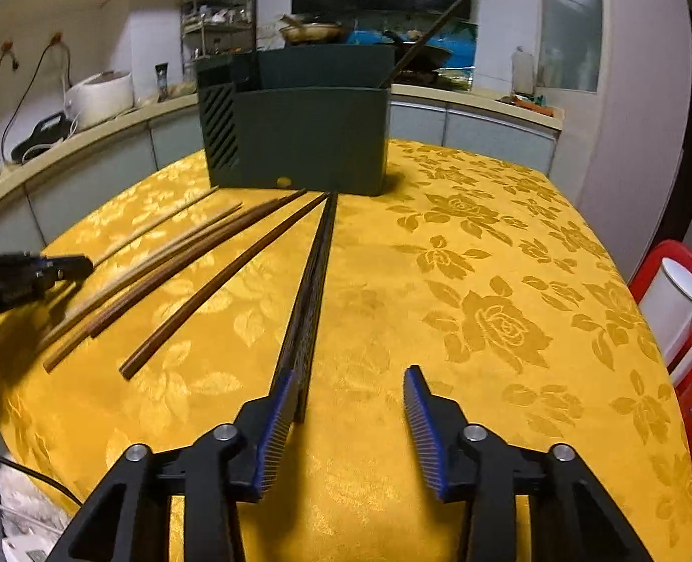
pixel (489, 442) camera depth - 6.9 centimeters
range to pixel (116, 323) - 16.4 centimeters
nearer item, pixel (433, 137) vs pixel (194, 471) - pixel (194, 471)
